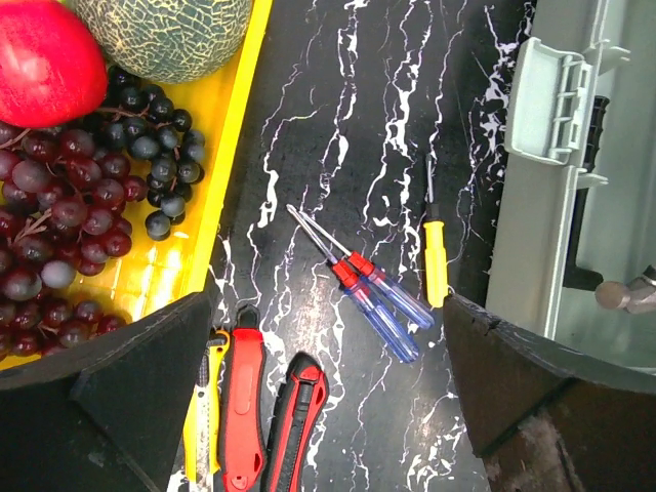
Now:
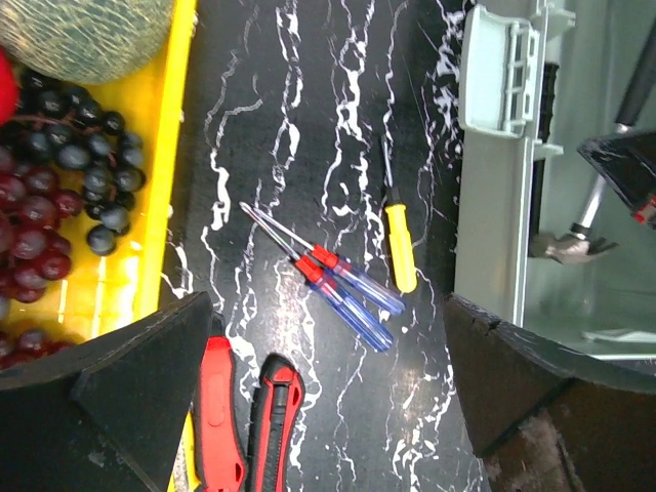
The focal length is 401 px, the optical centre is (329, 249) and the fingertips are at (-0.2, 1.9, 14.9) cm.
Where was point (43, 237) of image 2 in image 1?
[110, 216]
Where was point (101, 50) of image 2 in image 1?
[183, 54]
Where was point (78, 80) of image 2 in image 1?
[157, 79]
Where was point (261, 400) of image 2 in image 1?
[286, 395]
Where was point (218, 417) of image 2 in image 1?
[244, 406]
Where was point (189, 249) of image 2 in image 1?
[234, 243]
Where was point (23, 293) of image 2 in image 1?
[85, 266]
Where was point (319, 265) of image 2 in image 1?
[355, 271]
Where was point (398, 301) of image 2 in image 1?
[428, 315]
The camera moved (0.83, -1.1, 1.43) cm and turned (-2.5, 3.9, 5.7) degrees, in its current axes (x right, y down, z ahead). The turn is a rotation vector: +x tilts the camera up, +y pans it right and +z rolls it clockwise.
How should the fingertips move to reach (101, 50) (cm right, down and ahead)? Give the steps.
Match in image 1: (183, 54)
Lens distortion: small
Without the rotation = (183, 54) rotated by (2.5, -3.9, -5.7) degrees = (127, 43)
Disparity in x = 127 - 101 = 26 px
Pixels from centre = 127 - 329 = -202 px
Depth = (focal length * move right - pixels from centre * move ahead) / disparity = (401 * 0.83 - (-202) * 1.43) / 26 = (332.83 - (-288.86)) / 26 = 621.69 / 26 = 23.9 cm
Right of the camera: about -13.8 cm
Down from the camera: about -12.0 cm
Offset = (right, down, depth) - fingertips = (-13.8, -12.0, 23.9) - (-0.2, 1.9, 14.9) = (-13.6, -13.9, 9.0) cm
Would closing now pinch that exact spot? no
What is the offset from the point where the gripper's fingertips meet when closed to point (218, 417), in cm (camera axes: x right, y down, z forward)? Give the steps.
Match in image 1: (244, 406)
Lens distortion: small
Without the rotation = (244, 406) rotated by (2.5, -3.9, -5.7) degrees = (232, 397)
Disparity in y = 397 - 417 = -20 px
Pixels from centre = 397 - 249 = 148 px
Depth = (focal length * move down - pixels from centre * move ahead) / disparity = (401 * (-1.1) - 148 * 1.43) / (-20) = (-441.1 - 211.64) / (-20) = -652.74 / (-20) = 32.6 cm
Right of the camera: about -9.1 cm
Down from the camera: about 13.8 cm
Offset = (right, down, depth) - fingertips = (-9.1, 13.8, 32.6) - (-0.2, 1.9, 14.9) = (-8.9, 11.9, 17.7) cm
Would closing now pinch that exact spot? no
